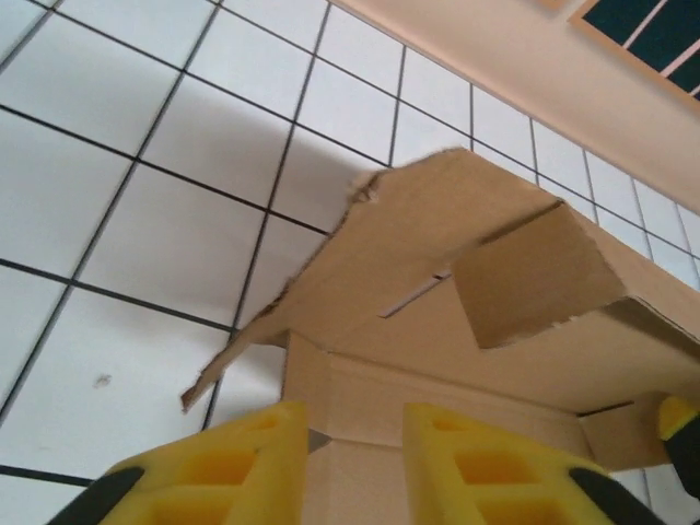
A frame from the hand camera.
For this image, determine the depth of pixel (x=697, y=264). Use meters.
0.622

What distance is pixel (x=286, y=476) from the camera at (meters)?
0.067

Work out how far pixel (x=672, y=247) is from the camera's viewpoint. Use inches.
23.9

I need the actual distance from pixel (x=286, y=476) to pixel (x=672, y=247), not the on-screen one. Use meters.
0.719

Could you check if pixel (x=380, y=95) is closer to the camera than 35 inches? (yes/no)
yes

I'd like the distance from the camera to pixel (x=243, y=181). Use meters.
0.339

